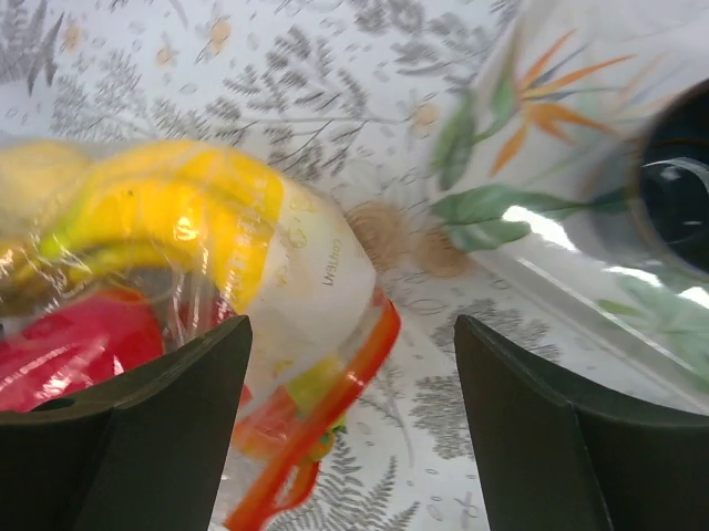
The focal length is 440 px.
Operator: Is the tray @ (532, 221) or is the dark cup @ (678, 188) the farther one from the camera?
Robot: the tray
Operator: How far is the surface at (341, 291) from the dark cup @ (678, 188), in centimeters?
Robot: 15.0 cm
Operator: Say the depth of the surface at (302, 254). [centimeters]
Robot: 17.7 cm
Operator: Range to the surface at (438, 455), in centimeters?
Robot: 23.8 cm
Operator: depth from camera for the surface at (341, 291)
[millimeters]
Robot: 182 mm
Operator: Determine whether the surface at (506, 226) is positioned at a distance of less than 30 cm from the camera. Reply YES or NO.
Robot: YES
